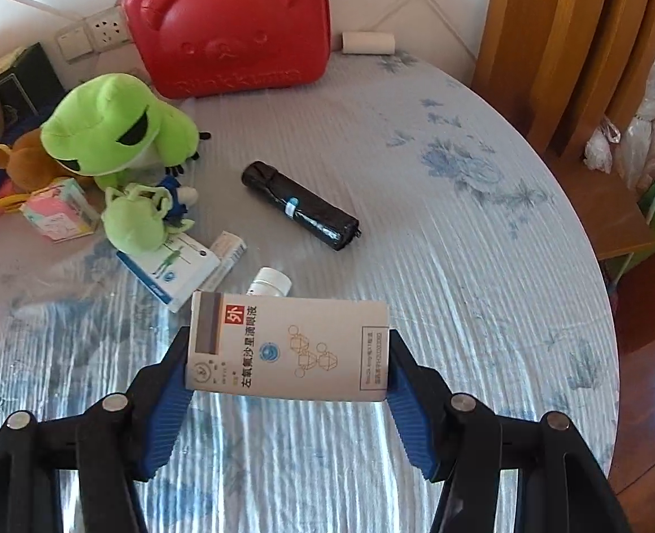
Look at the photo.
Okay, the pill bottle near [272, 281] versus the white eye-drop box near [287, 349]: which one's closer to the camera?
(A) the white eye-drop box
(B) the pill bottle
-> (A) the white eye-drop box
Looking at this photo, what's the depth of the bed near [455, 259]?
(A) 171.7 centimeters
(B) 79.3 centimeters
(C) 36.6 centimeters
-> (C) 36.6 centimeters
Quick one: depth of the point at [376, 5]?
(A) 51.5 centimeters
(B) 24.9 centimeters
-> (A) 51.5 centimeters
